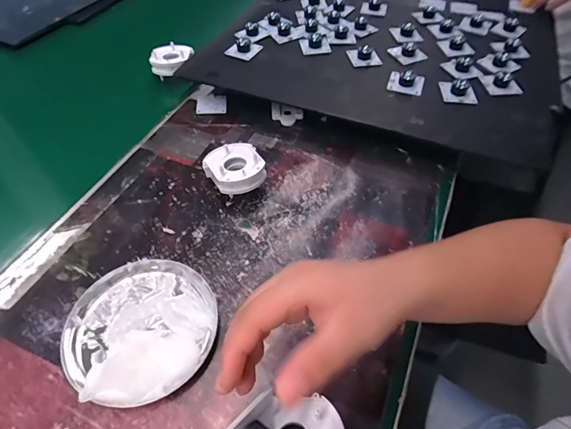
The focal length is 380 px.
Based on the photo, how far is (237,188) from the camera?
41.1 centimetres

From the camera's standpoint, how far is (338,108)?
1.565 feet

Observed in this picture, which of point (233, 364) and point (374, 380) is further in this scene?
point (374, 380)

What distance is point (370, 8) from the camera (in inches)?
26.14

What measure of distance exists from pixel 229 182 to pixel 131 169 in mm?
147

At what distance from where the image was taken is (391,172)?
1.532 ft

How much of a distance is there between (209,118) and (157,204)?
16.3 cm

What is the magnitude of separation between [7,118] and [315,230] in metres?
0.715

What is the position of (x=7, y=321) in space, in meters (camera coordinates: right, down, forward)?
(-0.253, 0.097, 0.344)

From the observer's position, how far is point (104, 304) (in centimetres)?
35.4

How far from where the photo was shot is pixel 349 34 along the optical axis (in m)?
0.607

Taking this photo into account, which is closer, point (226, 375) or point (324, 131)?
point (226, 375)

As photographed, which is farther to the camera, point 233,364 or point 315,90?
point 315,90

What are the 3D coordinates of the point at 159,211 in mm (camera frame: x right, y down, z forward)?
(-142, -4, 426)

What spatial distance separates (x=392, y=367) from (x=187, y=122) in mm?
398

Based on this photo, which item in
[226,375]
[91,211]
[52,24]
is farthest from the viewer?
[52,24]

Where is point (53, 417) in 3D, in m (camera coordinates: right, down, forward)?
(-0.181, 0.159, 0.296)

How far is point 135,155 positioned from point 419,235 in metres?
0.358

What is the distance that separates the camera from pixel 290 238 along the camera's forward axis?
0.400m

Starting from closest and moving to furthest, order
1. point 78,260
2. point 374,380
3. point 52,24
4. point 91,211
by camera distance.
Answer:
point 374,380
point 78,260
point 91,211
point 52,24

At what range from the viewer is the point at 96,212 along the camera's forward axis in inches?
16.64

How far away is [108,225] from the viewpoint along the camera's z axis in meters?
0.412

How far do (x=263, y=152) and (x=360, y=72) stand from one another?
19.1 cm
